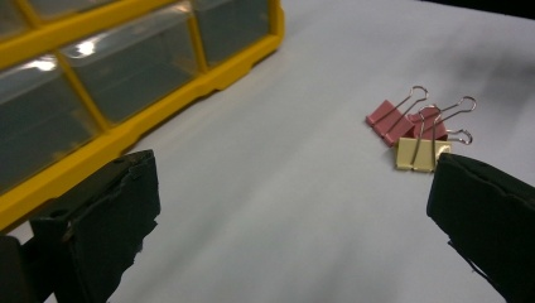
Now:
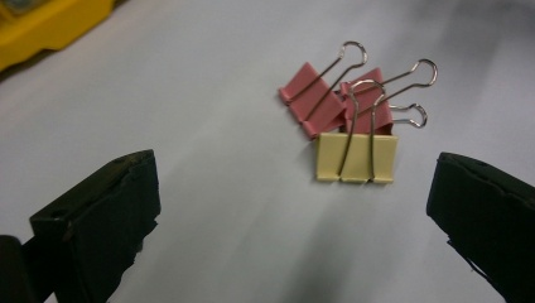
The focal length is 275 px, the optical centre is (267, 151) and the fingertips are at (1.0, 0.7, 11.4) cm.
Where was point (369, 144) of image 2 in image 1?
[432, 146]
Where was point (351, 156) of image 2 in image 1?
[420, 153]
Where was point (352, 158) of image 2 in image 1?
[421, 154]
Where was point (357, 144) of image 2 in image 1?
[424, 145]
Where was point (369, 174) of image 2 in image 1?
[432, 166]
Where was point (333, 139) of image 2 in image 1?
[407, 141]
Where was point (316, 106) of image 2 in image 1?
[393, 125]
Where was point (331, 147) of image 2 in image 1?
[406, 146]
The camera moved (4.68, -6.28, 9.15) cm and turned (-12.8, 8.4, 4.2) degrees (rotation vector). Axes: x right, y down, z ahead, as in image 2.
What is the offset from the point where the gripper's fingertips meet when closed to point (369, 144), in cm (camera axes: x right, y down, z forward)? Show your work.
Same point in image 1: (432, 146)
Lens distortion: small
Without the rotation = (432, 146) rotated by (12.8, -8.4, -4.2) degrees = (383, 76)
Disparity in y = 76 − 144 = -68 px
Pixels from centre = 76 − 151 = -75 px
Depth = (focal length × move down − pixels from centre × move ahead) ÷ disparity = (275 × (-6.28) − (-75) × 9.15) ÷ (-68) = (-1727 − (-686.25)) ÷ (-68) = -1040.75 ÷ (-68) = 15.3 cm
Right of the camera = (x − centre x) × depth ÷ focal length = (369 − 267) × 15.3 ÷ 275 = 5.7 cm
Down from the camera = (y − centre y) × depth ÷ focal length = (144 − 151) × 15.3 ÷ 275 = -0.4 cm
Offset = (right, down, depth) − fingertips = (5.7, -0.4, 15.3) − (1.0, 0.7, 11.4) = (4.7, -1.1, 3.9) cm
Between the fingers? no
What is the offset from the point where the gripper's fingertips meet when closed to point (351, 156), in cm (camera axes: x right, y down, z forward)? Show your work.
Same point in image 1: (420, 153)
Lens distortion: small
Without the rotation = (420, 153) rotated by (12.8, -8.4, -4.2) degrees = (372, 83)
Disparity in y = 83 − 156 = -73 px
Pixels from centre = 83 − 151 = -68 px
Depth = (focal length × move down − pixels from centre × move ahead) ÷ disparity = (275 × (-6.28) − (-68) × 9.15) ÷ (-73) = (-1727 − (-622.2)) ÷ (-73) = -1104.8 ÷ (-73) = 15.1 cm
Right of the camera = (x − centre x) × depth ÷ focal length = (351 − 267) × 15.1 ÷ 275 = 4.6 cm
Down from the camera = (y − centre y) × depth ÷ focal length = (156 − 151) × 15.1 ÷ 275 = 0.3 cm
Offset = (right, down, depth) − fingertips = (4.6, 0.3, 15.1) − (1.0, 0.7, 11.4) = (3.6, -0.4, 3.7) cm
Between the fingers? no
